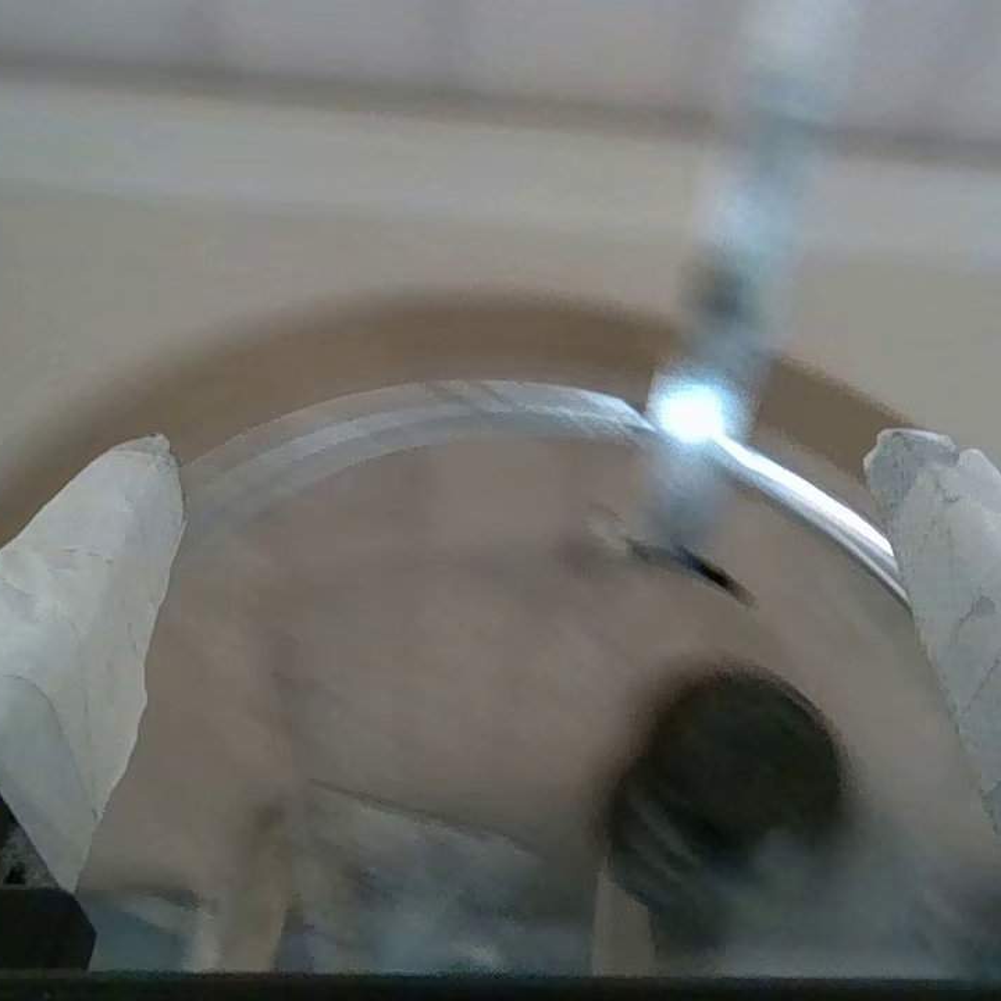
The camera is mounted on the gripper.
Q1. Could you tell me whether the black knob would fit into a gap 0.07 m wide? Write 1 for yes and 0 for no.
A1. 1

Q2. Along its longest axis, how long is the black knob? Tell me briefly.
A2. Best guess, 0.053 m.

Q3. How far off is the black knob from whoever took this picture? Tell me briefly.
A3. 0.171 m or so.

